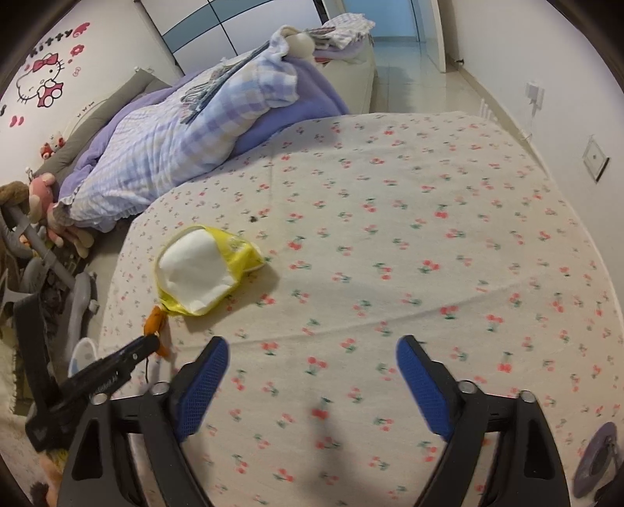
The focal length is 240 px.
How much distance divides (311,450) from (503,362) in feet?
0.54

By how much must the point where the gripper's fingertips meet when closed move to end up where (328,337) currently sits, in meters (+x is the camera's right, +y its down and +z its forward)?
(0.010, 0.014, 0.062)

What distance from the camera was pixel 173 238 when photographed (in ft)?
0.67

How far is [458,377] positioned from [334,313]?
115 mm

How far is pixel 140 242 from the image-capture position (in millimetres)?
355

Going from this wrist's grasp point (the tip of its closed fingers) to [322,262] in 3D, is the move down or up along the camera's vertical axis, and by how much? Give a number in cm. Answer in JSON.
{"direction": "up", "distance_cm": 4.8}

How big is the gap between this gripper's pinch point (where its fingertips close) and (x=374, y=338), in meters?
0.07

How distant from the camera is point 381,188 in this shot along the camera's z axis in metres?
0.25

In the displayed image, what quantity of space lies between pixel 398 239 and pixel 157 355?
29.4 cm

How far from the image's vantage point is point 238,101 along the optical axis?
0.848ft

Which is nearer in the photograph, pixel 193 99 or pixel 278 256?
pixel 278 256

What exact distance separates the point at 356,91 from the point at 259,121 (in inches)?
39.14

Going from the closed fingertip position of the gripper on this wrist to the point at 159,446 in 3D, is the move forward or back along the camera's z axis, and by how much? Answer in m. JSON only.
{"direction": "back", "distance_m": 0.085}

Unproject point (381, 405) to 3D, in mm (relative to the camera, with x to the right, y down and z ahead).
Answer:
(50, 96, 155)

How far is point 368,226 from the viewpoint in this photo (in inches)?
9.13

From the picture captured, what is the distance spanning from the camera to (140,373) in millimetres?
223

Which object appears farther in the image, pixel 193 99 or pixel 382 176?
pixel 193 99

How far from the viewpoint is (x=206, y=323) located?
0.23m

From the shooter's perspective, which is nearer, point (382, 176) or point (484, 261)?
point (484, 261)

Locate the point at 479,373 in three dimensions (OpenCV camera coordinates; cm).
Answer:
(12.7, 7.5, 14.3)

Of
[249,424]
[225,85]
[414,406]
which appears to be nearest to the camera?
[414,406]

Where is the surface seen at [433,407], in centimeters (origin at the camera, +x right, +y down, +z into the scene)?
(4.3, 4.7, 6.9)

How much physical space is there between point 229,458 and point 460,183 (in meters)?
0.37

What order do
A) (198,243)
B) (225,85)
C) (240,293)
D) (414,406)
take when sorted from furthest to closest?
(225,85) → (240,293) → (198,243) → (414,406)

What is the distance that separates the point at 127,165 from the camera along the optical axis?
47.4 centimetres

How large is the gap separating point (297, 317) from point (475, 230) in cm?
19.1

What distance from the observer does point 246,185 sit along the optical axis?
0.32m
